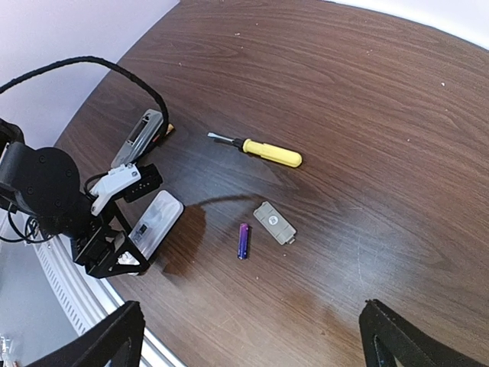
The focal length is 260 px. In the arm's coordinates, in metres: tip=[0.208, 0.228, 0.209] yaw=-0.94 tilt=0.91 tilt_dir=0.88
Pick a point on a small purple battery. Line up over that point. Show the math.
Small purple battery: pixel (243, 228)
Going straight down, the gripper lands at: (307, 305)
Gap right in the image: about -0.070 m
Gap up in the image: about 0.097 m
Image right, in the arm's axes = (cos(yaw), sin(yaw)) = (cos(-0.94), sin(-0.94)) = (0.590, -0.808)
Image up, in the arm's axes = (-sin(yaw), cos(yaw)) = (0.808, 0.590)
Move = gap right * image right + gap up * image up = -0.070 * (0.590, -0.808) + 0.097 * (0.808, 0.590) = (0.037, 0.114) m
Goal = tip + move = (0.208, 0.228) + (0.037, 0.114) = (0.245, 0.342) m
Length of the move = sqrt(0.037^2 + 0.114^2) = 0.120 m
Lined up already (within 0.02 m)? 0.120 >= 0.02, so no
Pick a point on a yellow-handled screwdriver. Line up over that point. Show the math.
Yellow-handled screwdriver: pixel (291, 158)
Going straight down, the gripper lands at: (307, 305)
Gap right in the image: about -0.002 m
Gap up in the image: about 0.179 m
Image right, in the arm's axes = (cos(yaw), sin(yaw)) = (cos(-0.94), sin(-0.94)) = (0.590, -0.808)
Image up, in the arm's axes = (-sin(yaw), cos(yaw)) = (0.808, 0.590)
Move = gap right * image right + gap up * image up = -0.002 * (0.590, -0.808) + 0.179 * (0.808, 0.590) = (0.143, 0.107) m
Goal = tip + move = (0.208, 0.228) + (0.143, 0.107) = (0.351, 0.335) m
Length of the move = sqrt(0.143^2 + 0.107^2) = 0.179 m
Lined up already (within 0.02 m)? 0.179 >= 0.02, so no
